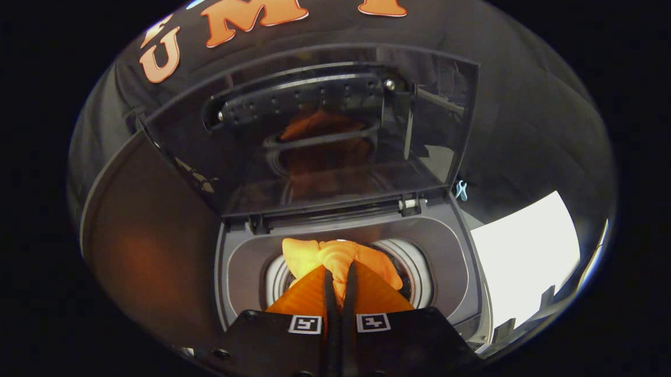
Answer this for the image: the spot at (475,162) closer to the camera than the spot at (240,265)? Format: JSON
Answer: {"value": false}
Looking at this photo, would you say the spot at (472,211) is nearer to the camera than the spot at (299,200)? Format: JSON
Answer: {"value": false}
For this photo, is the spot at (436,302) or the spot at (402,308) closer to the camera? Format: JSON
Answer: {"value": "spot at (402,308)"}
